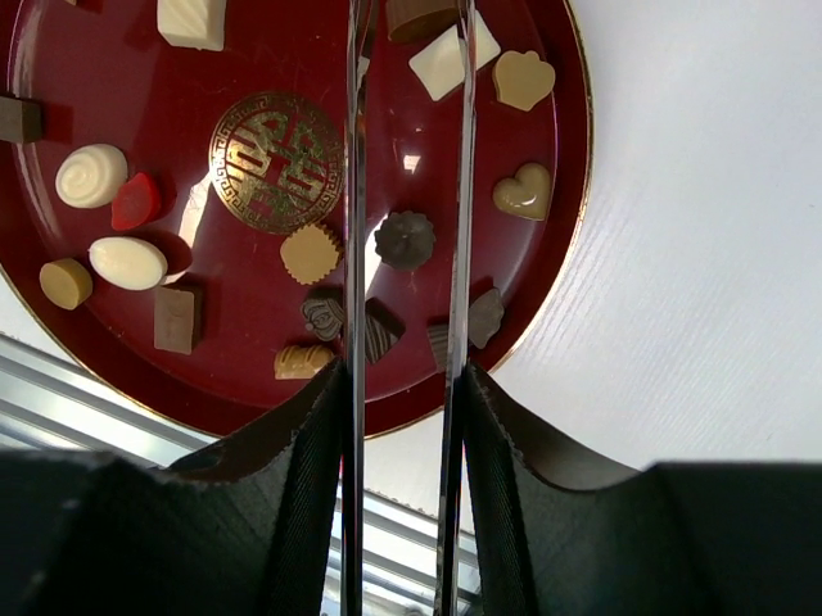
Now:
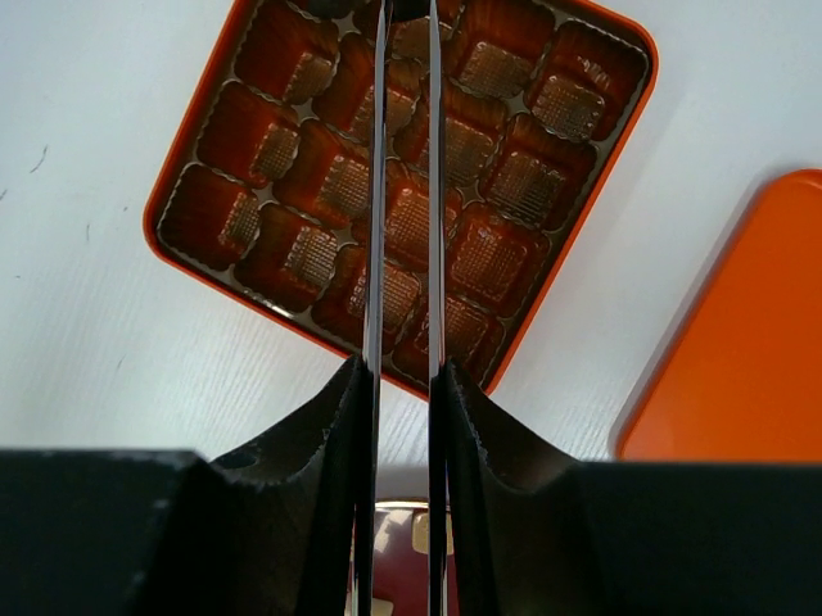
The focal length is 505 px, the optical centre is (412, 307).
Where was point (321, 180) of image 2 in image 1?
out of view
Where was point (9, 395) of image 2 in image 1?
out of view
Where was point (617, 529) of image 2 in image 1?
on the gripper
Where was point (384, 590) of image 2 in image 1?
out of view
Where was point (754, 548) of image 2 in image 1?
on the gripper
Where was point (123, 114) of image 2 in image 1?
out of view
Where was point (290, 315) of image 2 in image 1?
out of view
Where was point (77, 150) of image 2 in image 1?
out of view
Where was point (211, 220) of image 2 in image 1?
out of view
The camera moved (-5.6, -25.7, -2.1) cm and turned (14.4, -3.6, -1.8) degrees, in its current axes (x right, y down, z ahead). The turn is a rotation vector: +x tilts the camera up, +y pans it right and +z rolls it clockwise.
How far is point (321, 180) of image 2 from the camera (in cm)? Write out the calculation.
Match in image 1: out of view, so can't triangulate
Depth by eye ≈ 27.3 cm
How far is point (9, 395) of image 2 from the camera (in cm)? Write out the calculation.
Match in image 1: out of view, so can't triangulate
Depth by eye ≈ 31.4 cm
